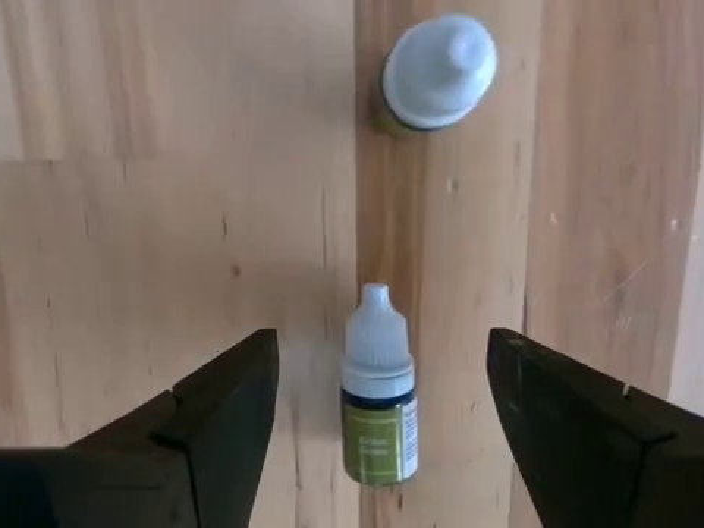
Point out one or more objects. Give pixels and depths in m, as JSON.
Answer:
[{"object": "tiny green food coloring bottle", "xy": [376, 426], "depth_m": 0.111}, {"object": "upright bottle", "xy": [439, 71], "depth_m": 0.075}]

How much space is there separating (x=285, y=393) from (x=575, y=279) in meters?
0.083

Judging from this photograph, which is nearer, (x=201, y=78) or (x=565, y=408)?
(x=565, y=408)

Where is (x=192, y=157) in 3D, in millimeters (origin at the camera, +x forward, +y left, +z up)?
(113, 38, 25)

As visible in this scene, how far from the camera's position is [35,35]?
0.343 ft

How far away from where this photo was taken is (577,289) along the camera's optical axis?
12.7 centimetres

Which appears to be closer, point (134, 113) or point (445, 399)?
point (134, 113)

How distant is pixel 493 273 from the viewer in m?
0.124

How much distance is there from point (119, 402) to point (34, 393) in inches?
0.86

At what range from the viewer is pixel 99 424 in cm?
12.5

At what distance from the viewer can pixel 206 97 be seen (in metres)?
0.110

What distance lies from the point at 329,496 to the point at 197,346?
0.187 ft

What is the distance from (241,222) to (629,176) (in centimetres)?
9.9

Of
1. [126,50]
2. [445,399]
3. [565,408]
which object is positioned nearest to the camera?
[565,408]

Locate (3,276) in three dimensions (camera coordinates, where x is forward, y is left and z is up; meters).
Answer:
(0.115, 0.086, -0.003)

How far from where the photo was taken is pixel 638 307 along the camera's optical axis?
0.129 meters

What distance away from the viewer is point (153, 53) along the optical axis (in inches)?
4.22

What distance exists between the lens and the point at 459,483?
0.446 ft
